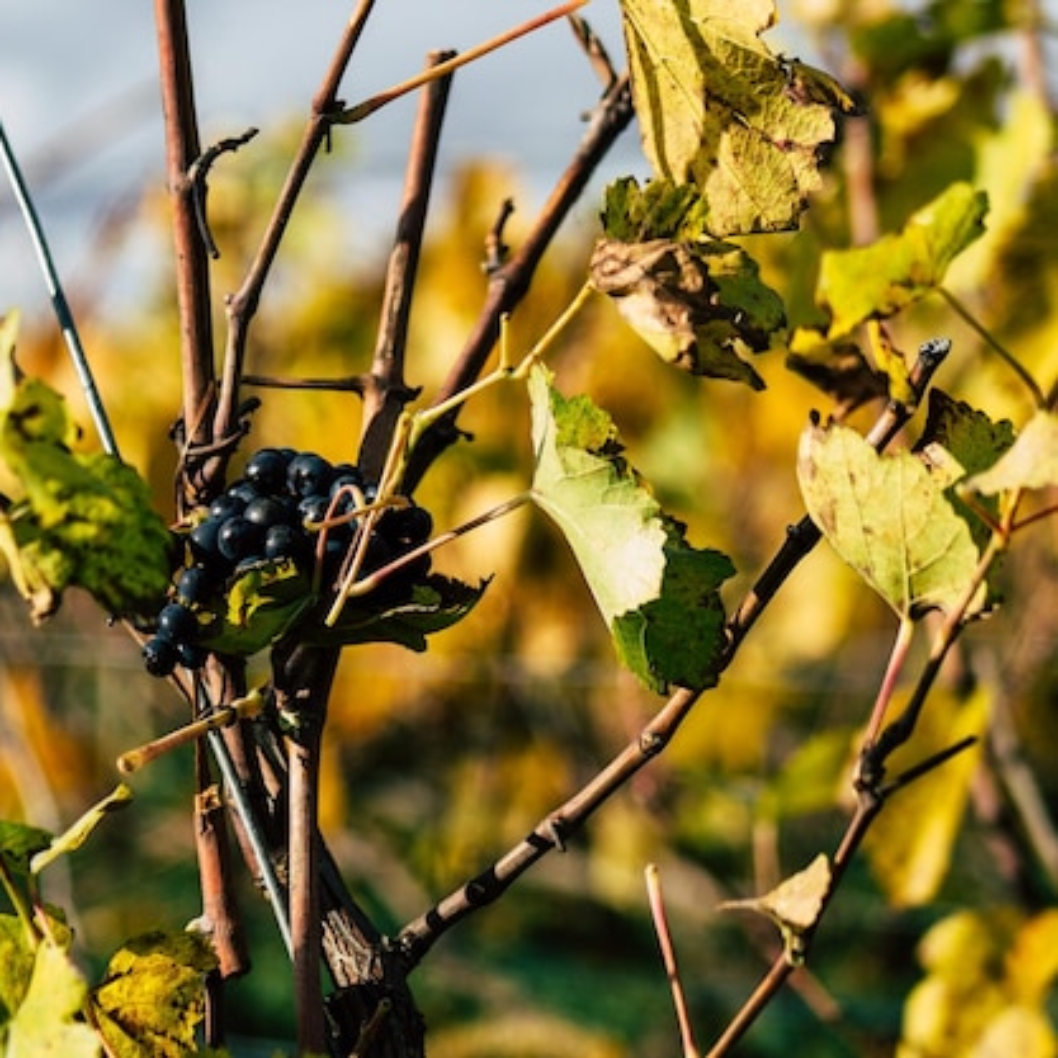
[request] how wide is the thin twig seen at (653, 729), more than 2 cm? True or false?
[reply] false
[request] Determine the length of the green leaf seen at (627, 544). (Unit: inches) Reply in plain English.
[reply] The physical length of the green leaf seen at (627, 544) comes to roughly 3.9 in.
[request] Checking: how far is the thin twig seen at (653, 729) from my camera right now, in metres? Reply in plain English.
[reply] The thin twig seen at (653, 729) sits 0.795 m from the camera.
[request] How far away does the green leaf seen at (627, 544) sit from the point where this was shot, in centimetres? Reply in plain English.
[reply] Looking through the camera, the green leaf seen at (627, 544) is about 73.3 cm away.
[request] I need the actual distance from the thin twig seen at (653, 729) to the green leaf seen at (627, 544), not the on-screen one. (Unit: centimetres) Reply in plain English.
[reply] The 3D distance between the thin twig seen at (653, 729) and the green leaf seen at (627, 544) comes to 8.4 cm.
